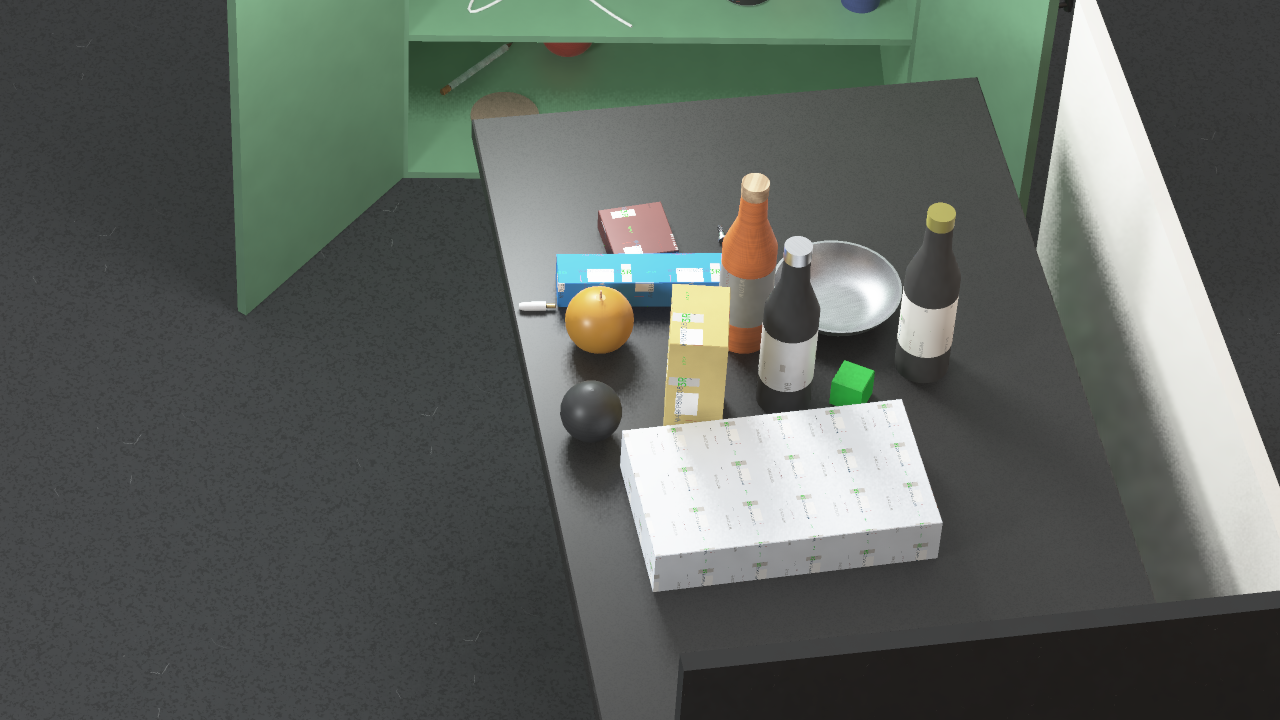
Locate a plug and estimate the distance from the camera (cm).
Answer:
(535, 306), 456.9 cm

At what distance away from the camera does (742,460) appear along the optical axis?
4.355 meters

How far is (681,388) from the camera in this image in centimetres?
436.5

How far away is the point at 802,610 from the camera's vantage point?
4289 millimetres

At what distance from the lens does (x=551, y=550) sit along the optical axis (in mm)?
5171

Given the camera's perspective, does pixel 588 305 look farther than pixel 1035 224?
No

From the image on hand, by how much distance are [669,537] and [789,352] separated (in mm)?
266

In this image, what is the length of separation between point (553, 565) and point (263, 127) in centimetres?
67.0

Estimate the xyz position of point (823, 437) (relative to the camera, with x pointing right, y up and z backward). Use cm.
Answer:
(19.5, -8.2, -438.4)

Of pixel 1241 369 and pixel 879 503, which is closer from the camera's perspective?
pixel 879 503

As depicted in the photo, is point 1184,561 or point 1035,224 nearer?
point 1184,561

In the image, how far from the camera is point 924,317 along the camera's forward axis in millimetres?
4453

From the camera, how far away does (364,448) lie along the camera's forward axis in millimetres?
5277

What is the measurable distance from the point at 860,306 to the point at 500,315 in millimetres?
958

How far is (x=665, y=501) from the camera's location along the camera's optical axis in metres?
4.310

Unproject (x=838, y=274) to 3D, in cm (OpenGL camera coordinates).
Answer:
(22.2, 9.6, -462.7)

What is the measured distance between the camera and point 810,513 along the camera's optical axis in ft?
14.131

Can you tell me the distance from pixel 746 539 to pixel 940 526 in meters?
0.206

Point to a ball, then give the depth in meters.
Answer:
[591,411], 4.394 meters
